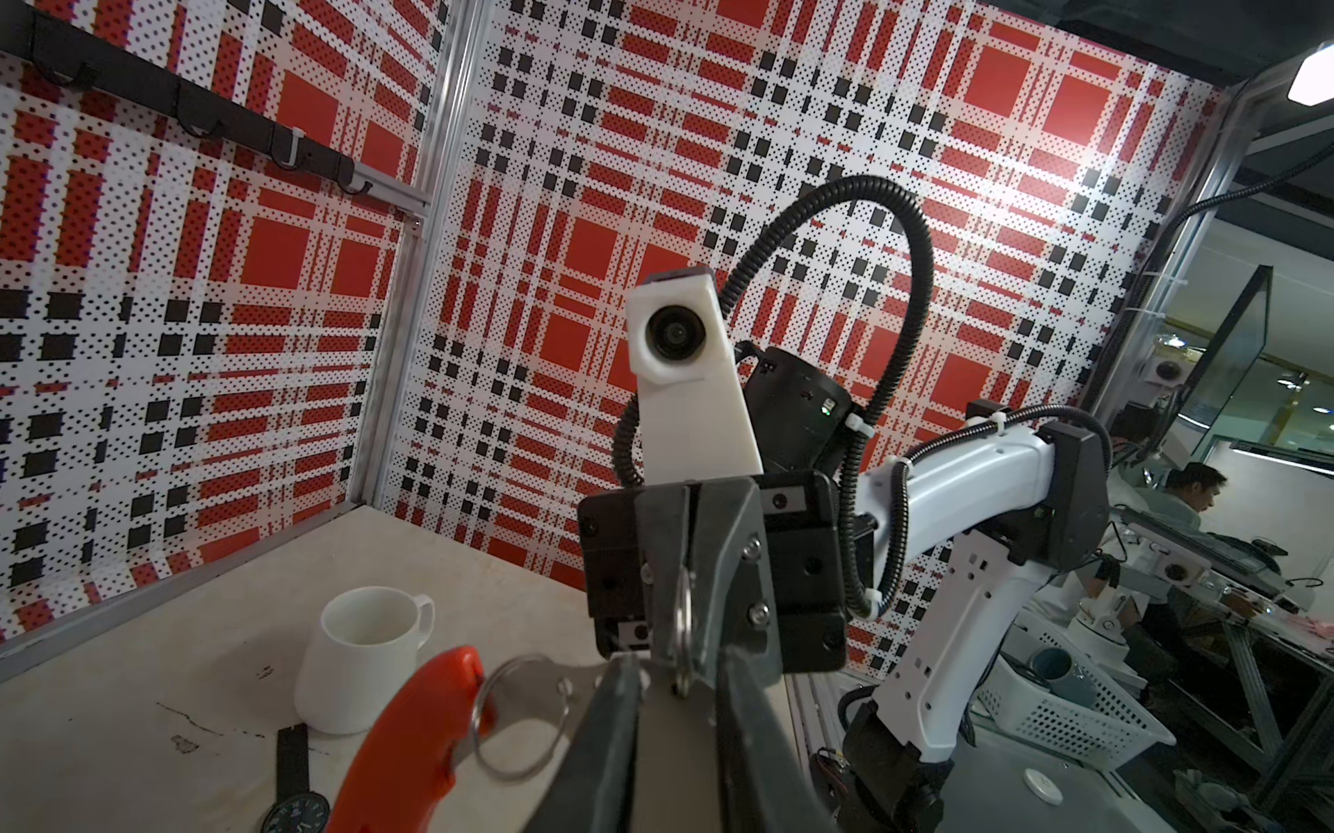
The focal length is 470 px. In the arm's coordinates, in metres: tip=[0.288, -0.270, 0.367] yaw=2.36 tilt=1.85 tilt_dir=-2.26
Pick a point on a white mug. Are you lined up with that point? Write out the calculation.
White mug: pixel (362, 657)
Going straight down, the gripper lands at: (664, 709)
Error right in the image ≈ -0.201 m
Error up in the image ≈ 0.282 m
Image right, in the arm's axes = (cos(yaw), sin(yaw)) = (cos(2.36), sin(2.36)) = (-0.710, 0.704)
Image up, in the arm's axes = (-sin(yaw), cos(yaw)) = (-0.704, -0.710)
Move = error right × image right + error up × image up = -0.201 × (-0.710, 0.704) + 0.282 × (-0.704, -0.710) = (-0.056, -0.342) m
Target = tip + move = (0.288, -0.270) + (-0.056, -0.342) = (0.232, -0.612) m
Length of the move = √((-0.056)² + (-0.342)²) = 0.347 m
Lined up (within 0.02 m)? 0.347 ≥ 0.02, so no
